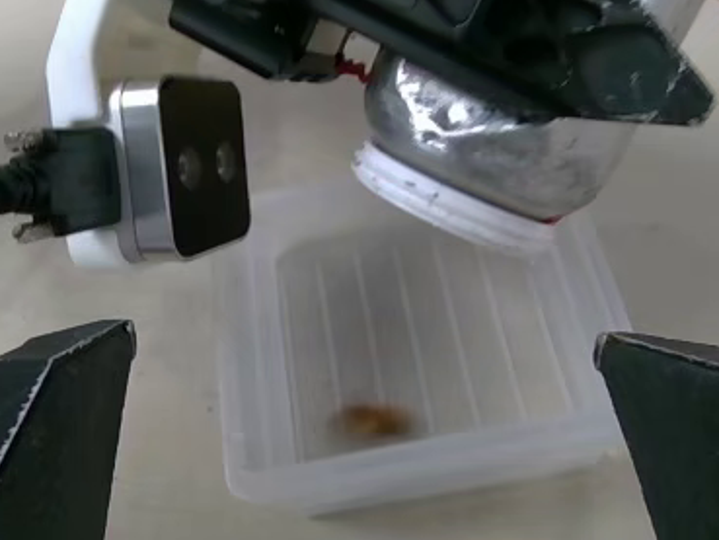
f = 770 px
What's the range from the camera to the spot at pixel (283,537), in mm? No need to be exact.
Approx. 193 mm
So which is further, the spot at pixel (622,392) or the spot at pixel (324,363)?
The spot at pixel (324,363)
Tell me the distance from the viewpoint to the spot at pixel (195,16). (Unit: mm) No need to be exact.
Approx. 136 mm
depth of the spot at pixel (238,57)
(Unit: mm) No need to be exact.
Approx. 139 mm
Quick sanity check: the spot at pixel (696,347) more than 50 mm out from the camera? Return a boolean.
True
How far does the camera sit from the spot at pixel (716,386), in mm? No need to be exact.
Approx. 80 mm
